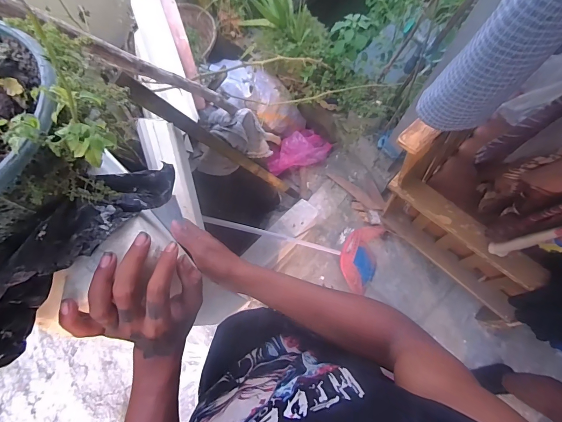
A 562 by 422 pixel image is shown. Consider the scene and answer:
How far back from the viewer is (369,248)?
1488 millimetres

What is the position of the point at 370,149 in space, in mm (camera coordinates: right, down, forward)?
(386, -266, 1374)

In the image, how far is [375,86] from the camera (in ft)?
3.984

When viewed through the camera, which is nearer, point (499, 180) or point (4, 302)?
point (4, 302)

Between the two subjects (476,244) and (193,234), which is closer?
(193,234)

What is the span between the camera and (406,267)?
4.837 ft

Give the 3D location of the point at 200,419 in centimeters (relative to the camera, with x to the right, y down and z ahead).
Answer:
(-9.8, 25.3, 38.7)

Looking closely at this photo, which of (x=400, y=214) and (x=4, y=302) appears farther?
(x=400, y=214)

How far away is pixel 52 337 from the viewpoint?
177.9 cm

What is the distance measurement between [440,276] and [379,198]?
0.449m

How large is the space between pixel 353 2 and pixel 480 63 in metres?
2.232

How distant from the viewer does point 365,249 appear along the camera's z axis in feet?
4.763

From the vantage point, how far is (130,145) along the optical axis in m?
1.418

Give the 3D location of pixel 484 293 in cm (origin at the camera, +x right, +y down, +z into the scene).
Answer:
(75.9, 30.8, 118.8)

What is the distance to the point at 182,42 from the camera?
0.761 metres

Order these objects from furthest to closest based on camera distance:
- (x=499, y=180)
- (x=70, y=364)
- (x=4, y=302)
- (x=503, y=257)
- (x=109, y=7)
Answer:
(x=70, y=364)
(x=109, y=7)
(x=503, y=257)
(x=499, y=180)
(x=4, y=302)

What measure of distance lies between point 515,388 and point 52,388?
2164 mm

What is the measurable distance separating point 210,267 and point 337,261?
42.00 inches

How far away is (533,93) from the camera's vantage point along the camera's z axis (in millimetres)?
1242

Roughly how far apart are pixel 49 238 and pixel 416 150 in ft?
2.508

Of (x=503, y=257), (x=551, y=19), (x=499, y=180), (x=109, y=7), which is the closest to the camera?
(x=551, y=19)

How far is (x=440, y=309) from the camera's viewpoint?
140.4 cm

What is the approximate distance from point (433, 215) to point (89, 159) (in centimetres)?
94.8
